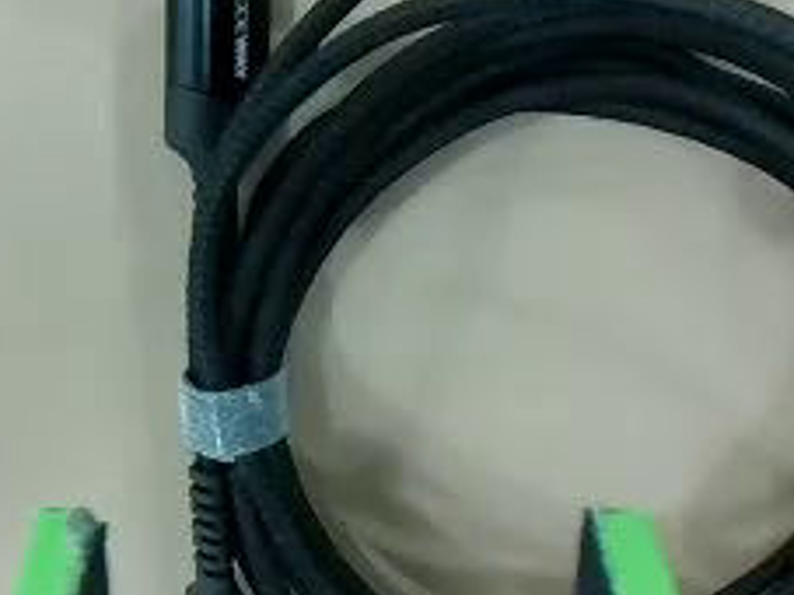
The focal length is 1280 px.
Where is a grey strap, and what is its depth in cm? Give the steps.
Position in the image: (232, 425)
Edges: (183, 424), (284, 413)
Size in pixels = √((284 - 183)² + (424 - 413)²) = 102 px
True size ≈ 1.5 cm
Distance from the camera = focal length × true size / size in pixels = 1280 × 1.5 / 102 = 18.8 cm
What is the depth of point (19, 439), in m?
0.215
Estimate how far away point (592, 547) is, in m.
0.136
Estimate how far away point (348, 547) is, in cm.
21.1
